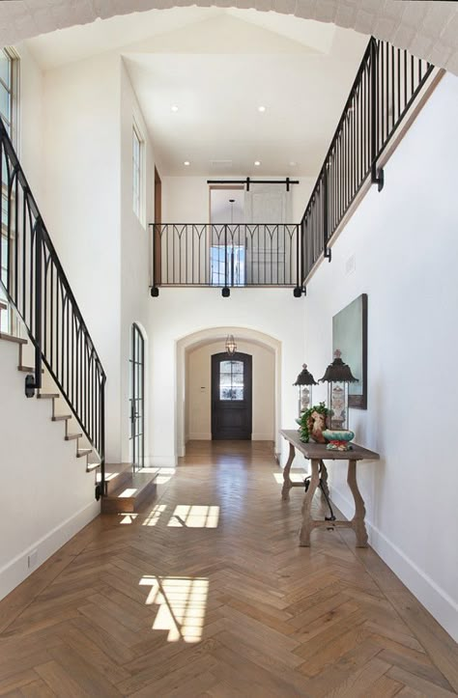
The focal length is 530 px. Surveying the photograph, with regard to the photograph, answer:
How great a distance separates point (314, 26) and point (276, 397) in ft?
19.9

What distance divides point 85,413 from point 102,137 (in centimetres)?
368

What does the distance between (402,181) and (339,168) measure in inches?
95.2

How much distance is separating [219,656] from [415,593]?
53.0 inches

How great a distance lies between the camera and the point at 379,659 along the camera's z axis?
2434 millimetres

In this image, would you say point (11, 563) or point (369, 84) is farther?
point (369, 84)

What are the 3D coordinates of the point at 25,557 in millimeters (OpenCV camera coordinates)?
(-1331, 1366, 3443)

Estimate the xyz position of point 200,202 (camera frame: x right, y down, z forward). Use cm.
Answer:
(-59, -302, 1083)

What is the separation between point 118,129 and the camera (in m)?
6.84

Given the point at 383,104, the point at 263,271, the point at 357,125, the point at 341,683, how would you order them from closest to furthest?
the point at 341,683
the point at 383,104
the point at 357,125
the point at 263,271

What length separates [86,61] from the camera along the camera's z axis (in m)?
6.91

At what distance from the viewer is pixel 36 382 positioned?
3619 millimetres

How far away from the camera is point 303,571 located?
3.67 m

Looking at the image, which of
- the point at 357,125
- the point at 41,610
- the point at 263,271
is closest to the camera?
the point at 41,610

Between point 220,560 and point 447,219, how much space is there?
9.16ft

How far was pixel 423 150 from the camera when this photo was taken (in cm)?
314

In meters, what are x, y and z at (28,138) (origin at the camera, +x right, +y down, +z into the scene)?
(-2.43, -2.55, 6.37)

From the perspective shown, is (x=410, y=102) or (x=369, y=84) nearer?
(x=410, y=102)

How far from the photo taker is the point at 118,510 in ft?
17.3

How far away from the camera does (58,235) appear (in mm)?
6832

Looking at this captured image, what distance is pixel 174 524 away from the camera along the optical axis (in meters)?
4.95

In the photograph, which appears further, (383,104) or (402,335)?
(383,104)

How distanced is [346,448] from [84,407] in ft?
9.11
